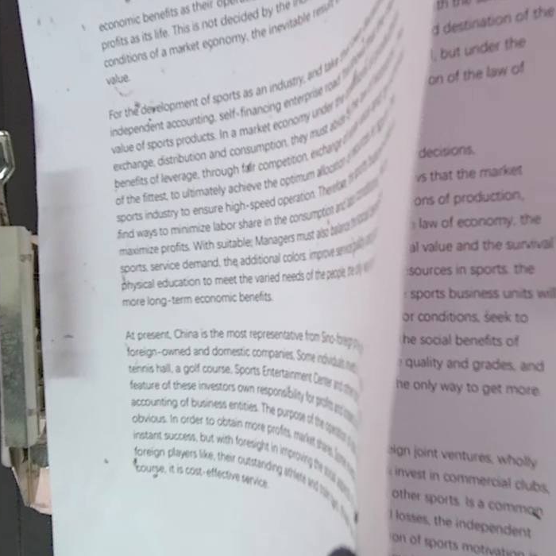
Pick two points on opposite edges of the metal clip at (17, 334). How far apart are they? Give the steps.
Physical span ~ 13.4 cm
Endpoints: (1, 131), (31, 506)
Span in pixels = sqrt((31 - 1)**2 + (506 - 131)**2) = 376 px
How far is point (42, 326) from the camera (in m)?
0.20
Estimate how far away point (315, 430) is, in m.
0.17
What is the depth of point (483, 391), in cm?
15.3
